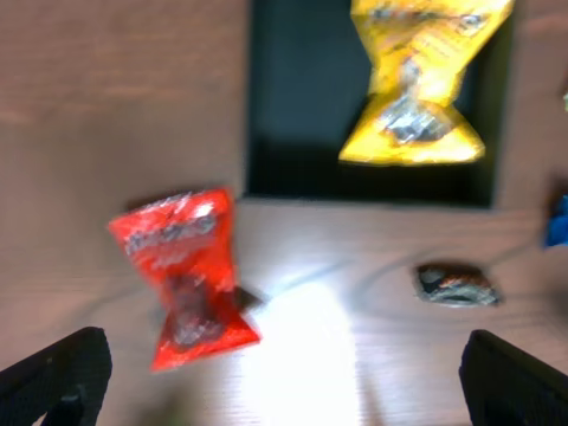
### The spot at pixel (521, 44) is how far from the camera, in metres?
Maybe 0.344 metres.

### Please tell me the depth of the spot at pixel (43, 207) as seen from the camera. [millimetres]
385 millimetres from the camera.

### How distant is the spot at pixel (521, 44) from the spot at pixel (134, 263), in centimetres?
About 42.2 centimetres apart.

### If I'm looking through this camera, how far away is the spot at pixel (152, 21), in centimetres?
Close to 35.3 centimetres.

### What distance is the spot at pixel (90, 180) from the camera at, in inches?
Roughly 14.9 inches from the viewpoint.

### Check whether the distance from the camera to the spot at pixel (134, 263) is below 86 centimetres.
Yes

